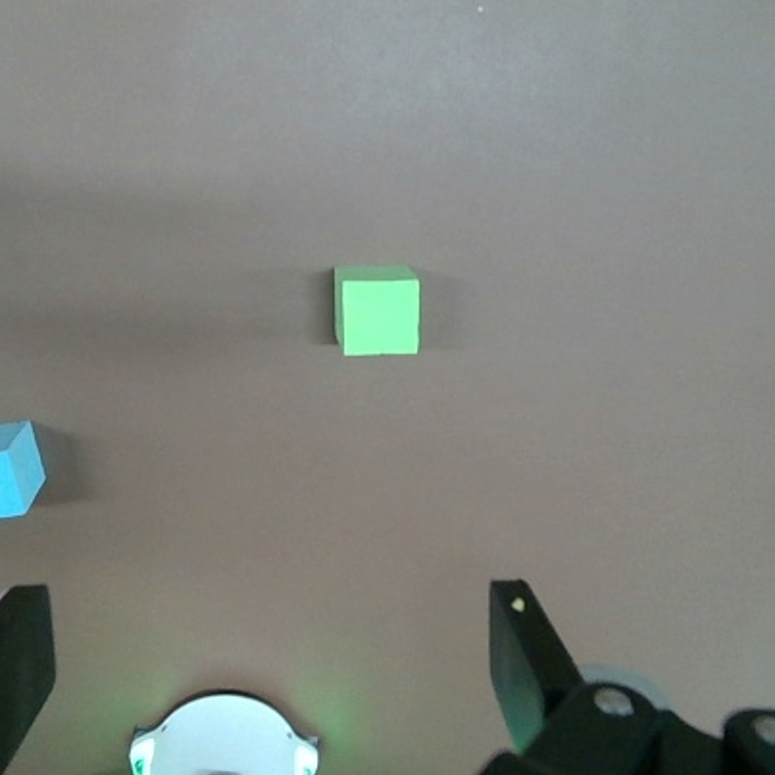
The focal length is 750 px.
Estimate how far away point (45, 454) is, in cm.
65.6
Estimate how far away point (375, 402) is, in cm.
65.4
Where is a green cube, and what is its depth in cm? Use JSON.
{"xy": [375, 297], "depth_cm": 56.8}
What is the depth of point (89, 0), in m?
0.555
